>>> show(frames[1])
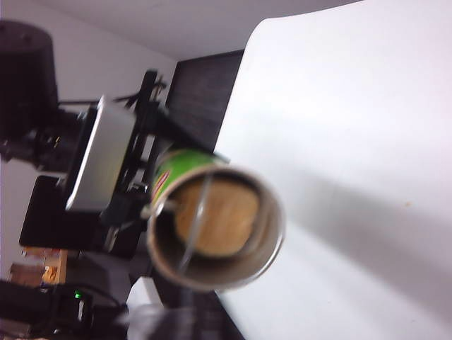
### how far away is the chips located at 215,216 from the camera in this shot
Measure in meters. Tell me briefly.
The chips located at 215,216 has a depth from the camera of 0.176 meters.

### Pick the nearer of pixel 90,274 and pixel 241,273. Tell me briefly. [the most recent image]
Comparing pixel 90,274 and pixel 241,273, the smaller distance from the camera belongs to pixel 241,273.

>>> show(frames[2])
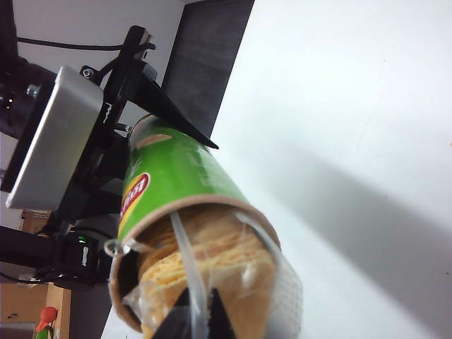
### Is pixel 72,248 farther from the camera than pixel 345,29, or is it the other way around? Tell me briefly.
Of pixel 72,248 and pixel 345,29, the one sitting further away is pixel 72,248.

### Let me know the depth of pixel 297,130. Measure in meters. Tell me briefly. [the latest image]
The camera sees pixel 297,130 at a depth of 0.392 meters.

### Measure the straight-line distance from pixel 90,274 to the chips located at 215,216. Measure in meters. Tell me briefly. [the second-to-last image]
The real-world distance between pixel 90,274 and the chips located at 215,216 is approximately 2.545 meters.

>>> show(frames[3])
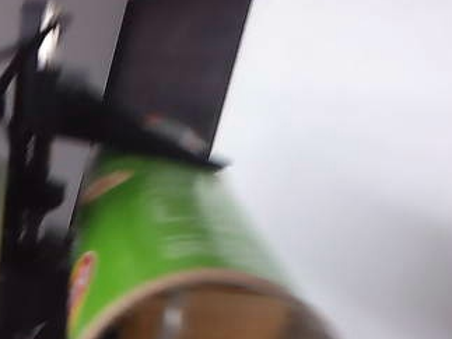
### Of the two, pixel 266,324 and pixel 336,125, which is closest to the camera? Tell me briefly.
Comparing pixel 266,324 with pixel 336,125, the nearer to the camera is pixel 266,324.

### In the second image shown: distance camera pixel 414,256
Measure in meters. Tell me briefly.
Relative to the camera, pixel 414,256 sits at a depth of 0.243 meters.

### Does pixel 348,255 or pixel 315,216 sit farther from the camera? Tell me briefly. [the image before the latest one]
Comparing pixel 348,255 with pixel 315,216, the object at greater depth is pixel 315,216.

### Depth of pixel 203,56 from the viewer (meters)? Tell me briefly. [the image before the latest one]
The estimated depth of pixel 203,56 from the camera is 2.372 meters.

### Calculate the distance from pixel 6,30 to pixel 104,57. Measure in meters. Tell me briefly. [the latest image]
A straight line from pixel 6,30 to pixel 104,57 would be 0.460 meters long.

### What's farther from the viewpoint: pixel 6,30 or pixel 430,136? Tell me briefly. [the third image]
Looking at pixel 6,30 and pixel 430,136, the one further back is pixel 6,30.

